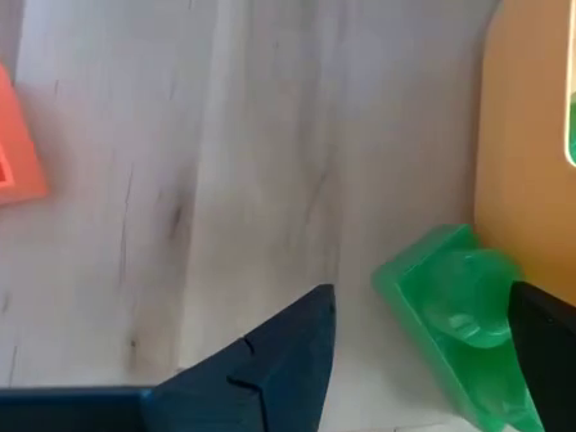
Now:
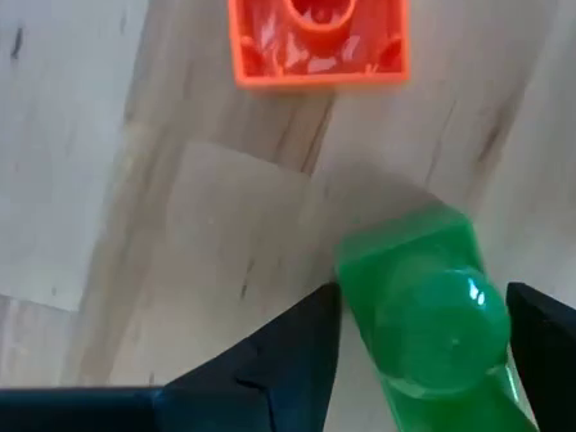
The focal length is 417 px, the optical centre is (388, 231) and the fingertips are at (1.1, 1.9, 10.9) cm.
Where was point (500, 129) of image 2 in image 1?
[183, 205]
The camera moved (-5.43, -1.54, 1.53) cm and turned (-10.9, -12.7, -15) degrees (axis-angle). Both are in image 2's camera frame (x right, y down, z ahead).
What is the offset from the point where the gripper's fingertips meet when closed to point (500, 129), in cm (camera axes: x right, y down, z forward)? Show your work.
In image 1: (183, 205)
Lens distortion: small
Without the rotation = (183, 205) rotated by (10.9, 12.7, 15) degrees = (305, 90)
Parallax in x = 305 - 500 = -195 px
Pixels from centre = 305 - 388 = -83 px
Depth = (focal length * move right - pixels from centre * move ahead) / parallax = (417 * (-5.43) - (-83) * 1.53) / (-195) = (-2264.31 - (-126.99)) / (-195) = -2137.32 / (-195) = 11.0 cm
Right of the camera = (x - centre x) * depth / focal length = (500 - 388) * 11.0 / 417 = 3.0 cm
Down from the camera = (y - centre y) * depth / focal length = (129 - 231) * 11.0 / 417 = -2.7 cm
From the fingertips = (right, down, depth) - fingertips = (3.0, -2.7, 11.0) - (1.1, 1.9, 10.9) = (1.9, -4.6, 0.1) cm
Between the fingers? no
